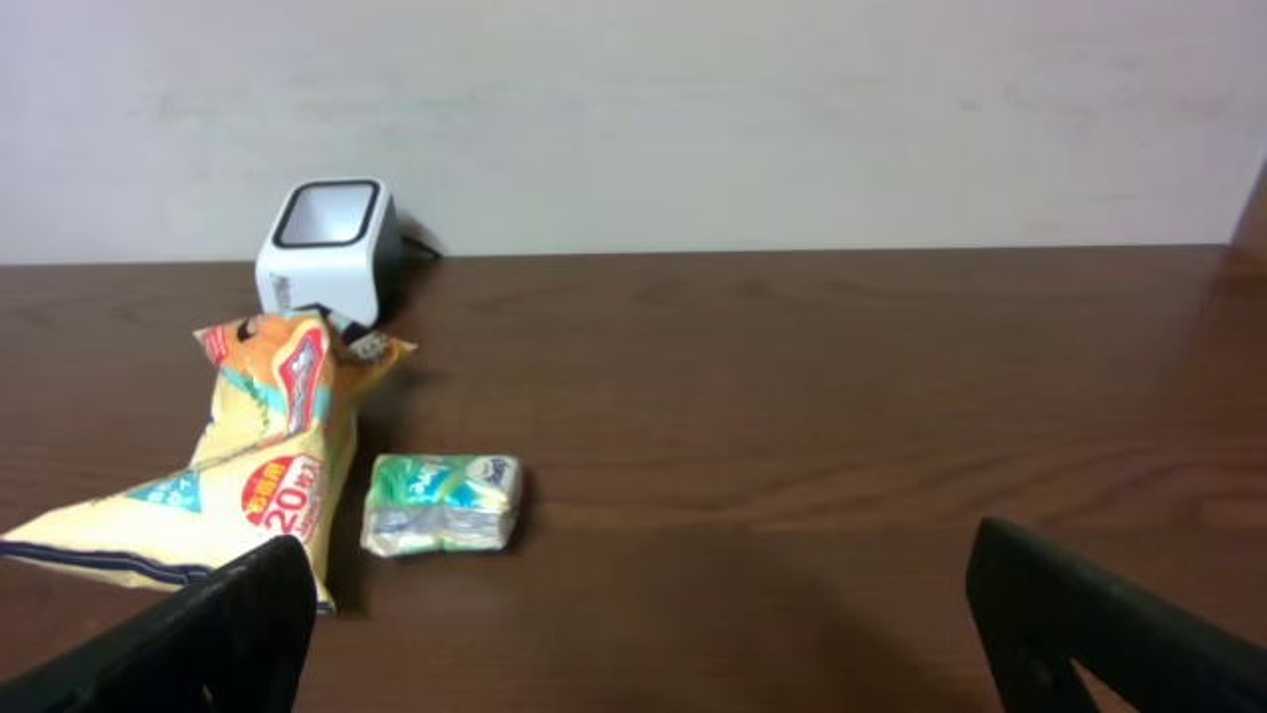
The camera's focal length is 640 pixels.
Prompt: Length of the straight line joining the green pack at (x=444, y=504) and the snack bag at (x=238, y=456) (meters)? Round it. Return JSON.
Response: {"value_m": 0.09}

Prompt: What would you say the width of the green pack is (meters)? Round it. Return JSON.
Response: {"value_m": 0.05}

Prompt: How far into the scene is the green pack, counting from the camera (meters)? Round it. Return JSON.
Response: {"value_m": 0.29}

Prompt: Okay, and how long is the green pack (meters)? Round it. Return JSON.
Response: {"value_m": 0.07}

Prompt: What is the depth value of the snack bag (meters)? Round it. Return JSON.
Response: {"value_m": 0.28}

